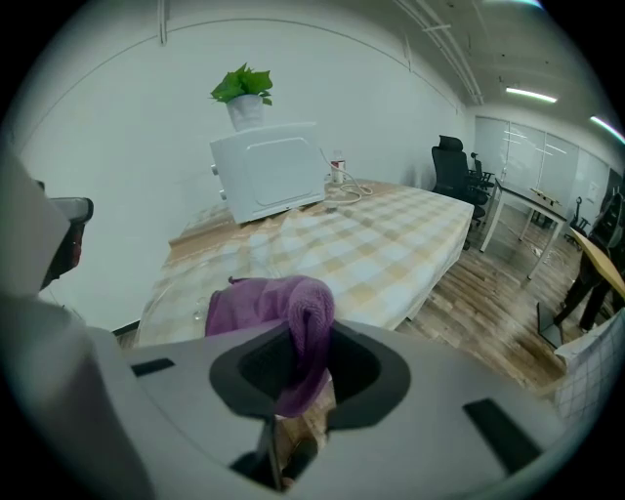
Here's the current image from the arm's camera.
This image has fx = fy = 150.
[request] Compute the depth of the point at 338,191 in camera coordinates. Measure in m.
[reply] It's roughly 0.621 m from the lens.
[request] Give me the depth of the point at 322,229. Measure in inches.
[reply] The depth is 13.5 in.
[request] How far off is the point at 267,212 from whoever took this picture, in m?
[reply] Roughly 0.427 m from the viewpoint.
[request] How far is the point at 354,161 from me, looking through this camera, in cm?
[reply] Its depth is about 133.2 cm.
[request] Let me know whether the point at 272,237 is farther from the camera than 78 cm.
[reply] no
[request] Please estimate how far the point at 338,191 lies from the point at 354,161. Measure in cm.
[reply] It comes to 99.7 cm.
